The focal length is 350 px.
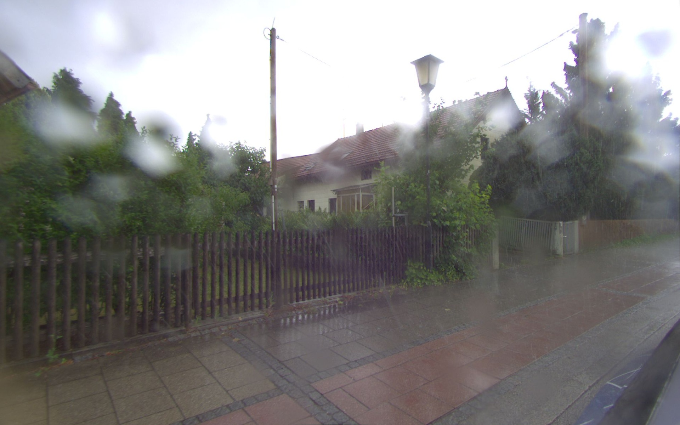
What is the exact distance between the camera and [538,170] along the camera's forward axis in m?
11.6

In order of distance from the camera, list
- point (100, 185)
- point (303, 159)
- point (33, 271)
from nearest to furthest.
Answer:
point (33, 271) → point (100, 185) → point (303, 159)

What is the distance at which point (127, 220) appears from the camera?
11.9 feet

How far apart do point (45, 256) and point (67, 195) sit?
574mm

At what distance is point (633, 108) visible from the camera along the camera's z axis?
16.9 metres

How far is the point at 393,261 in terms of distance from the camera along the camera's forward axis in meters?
6.84

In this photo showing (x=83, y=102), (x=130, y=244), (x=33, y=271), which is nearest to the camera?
(x=33, y=271)

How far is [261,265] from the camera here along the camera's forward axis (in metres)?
8.50

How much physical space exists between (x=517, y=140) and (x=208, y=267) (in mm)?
10396

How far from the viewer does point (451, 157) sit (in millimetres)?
7577

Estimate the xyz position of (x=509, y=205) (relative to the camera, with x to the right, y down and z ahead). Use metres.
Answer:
(6.35, -0.10, 12.84)

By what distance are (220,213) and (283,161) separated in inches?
886

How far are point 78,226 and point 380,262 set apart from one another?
5058mm

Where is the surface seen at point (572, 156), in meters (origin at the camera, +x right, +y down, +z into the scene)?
(7.65, -1.61, 11.34)

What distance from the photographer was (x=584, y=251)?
449 inches

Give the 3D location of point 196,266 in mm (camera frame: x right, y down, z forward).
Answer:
(-2713, 1092, 6862)

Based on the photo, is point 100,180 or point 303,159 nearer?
point 100,180

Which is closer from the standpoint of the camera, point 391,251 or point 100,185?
point 100,185

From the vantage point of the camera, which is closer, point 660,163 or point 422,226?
point 422,226

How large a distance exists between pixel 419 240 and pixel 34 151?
564 cm

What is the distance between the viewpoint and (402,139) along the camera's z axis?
7837mm

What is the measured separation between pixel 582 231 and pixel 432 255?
8.11 metres

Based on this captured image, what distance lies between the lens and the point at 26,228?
3.21 m
